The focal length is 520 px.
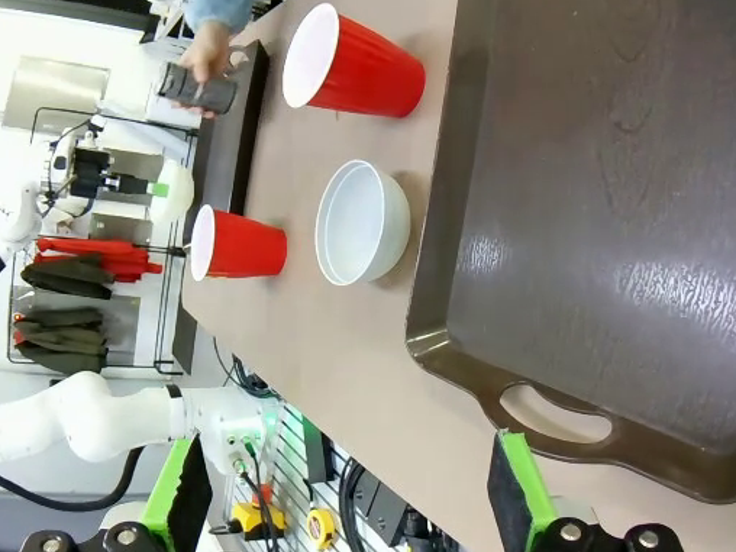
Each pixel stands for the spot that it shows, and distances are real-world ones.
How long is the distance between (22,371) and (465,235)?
4475 millimetres

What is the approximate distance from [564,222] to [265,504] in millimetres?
810

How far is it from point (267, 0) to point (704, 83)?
3.196 meters

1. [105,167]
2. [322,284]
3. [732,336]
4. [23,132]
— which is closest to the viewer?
[732,336]

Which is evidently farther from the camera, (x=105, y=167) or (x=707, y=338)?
(x=105, y=167)

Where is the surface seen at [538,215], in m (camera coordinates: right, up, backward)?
(0.117, 0.042, -0.345)

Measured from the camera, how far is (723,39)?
23.1 centimetres

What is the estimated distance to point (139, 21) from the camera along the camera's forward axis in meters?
3.937

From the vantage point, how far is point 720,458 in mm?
220

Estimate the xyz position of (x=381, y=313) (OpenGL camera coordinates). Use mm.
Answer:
(13, -35, -488)

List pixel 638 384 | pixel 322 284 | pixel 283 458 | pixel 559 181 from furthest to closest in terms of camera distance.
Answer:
pixel 283 458, pixel 322 284, pixel 559 181, pixel 638 384

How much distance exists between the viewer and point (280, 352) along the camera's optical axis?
2.180ft

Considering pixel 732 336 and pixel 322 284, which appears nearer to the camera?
pixel 732 336

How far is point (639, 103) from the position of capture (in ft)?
0.921

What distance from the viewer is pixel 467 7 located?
391 millimetres

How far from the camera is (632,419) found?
0.891 ft

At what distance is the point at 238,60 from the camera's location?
3.063 ft

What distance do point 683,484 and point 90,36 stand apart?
15.788ft

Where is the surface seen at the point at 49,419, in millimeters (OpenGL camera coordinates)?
(-566, -254, -793)

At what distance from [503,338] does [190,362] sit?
13.865 feet

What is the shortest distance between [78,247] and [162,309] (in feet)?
3.019

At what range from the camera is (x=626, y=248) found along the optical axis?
286mm

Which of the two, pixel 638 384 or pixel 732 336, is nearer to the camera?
pixel 732 336
